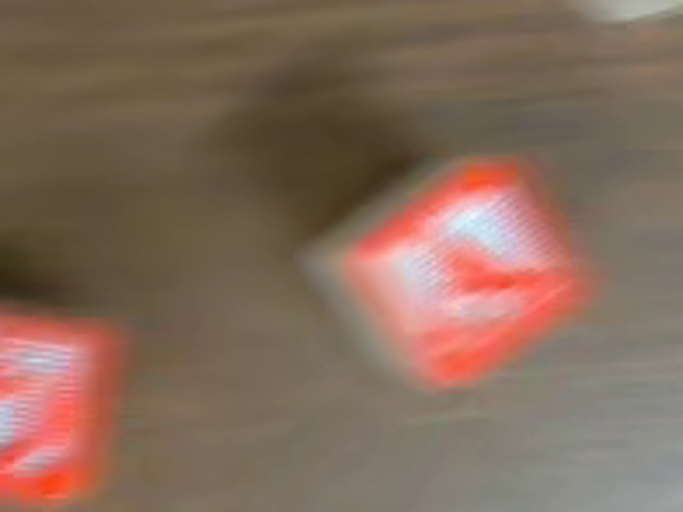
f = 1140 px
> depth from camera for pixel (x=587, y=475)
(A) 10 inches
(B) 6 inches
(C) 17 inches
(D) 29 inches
(A) 10 inches
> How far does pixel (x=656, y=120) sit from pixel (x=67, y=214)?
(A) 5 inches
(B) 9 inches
(A) 5 inches
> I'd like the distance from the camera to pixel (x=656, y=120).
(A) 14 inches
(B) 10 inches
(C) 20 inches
(B) 10 inches
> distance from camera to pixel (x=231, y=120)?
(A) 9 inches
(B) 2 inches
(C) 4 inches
(A) 9 inches
